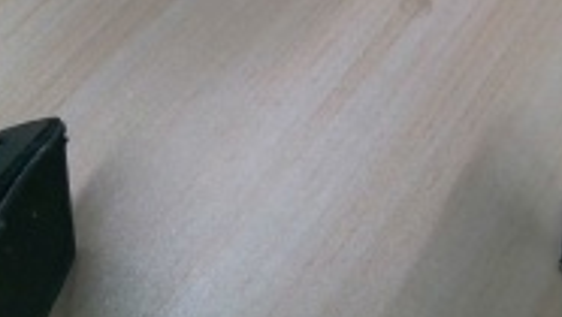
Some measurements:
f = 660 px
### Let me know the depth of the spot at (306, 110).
Close to 0.115 meters.

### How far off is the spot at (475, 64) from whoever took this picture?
Roughly 0.121 meters.

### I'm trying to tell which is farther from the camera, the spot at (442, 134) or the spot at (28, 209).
The spot at (442, 134), I'd say.

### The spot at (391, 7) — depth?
It's about 0.125 meters away.

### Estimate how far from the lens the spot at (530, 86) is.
Somewhere near 0.119 meters.

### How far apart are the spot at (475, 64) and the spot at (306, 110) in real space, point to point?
Roughly 0.033 meters.

